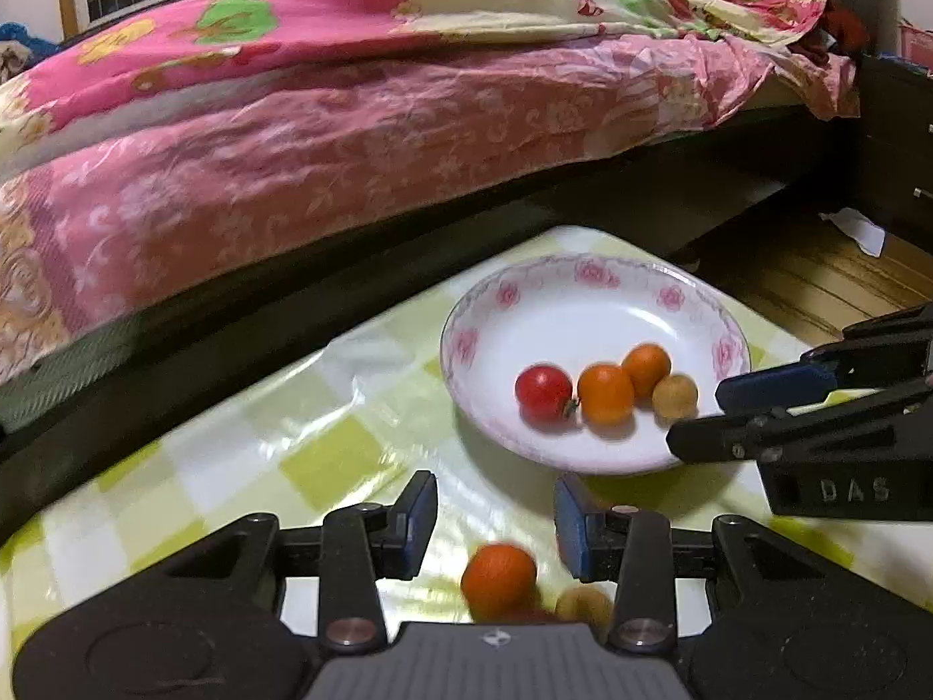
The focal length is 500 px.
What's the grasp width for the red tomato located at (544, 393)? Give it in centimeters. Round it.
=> 3 centimeters
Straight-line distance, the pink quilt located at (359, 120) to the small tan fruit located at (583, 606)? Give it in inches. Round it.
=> 12 inches
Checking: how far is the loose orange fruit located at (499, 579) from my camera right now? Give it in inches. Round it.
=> 7 inches
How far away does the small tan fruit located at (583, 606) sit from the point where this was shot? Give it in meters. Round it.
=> 0.18 meters
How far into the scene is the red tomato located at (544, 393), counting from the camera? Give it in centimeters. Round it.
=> 26 centimeters
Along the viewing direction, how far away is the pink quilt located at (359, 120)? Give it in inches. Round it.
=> 11 inches
